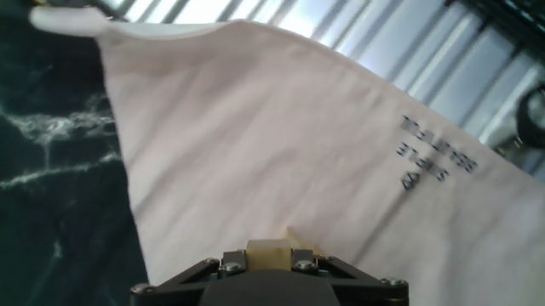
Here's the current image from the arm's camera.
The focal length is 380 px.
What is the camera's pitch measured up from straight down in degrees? 1 degree.
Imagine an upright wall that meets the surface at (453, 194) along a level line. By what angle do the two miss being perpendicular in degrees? 2 degrees.
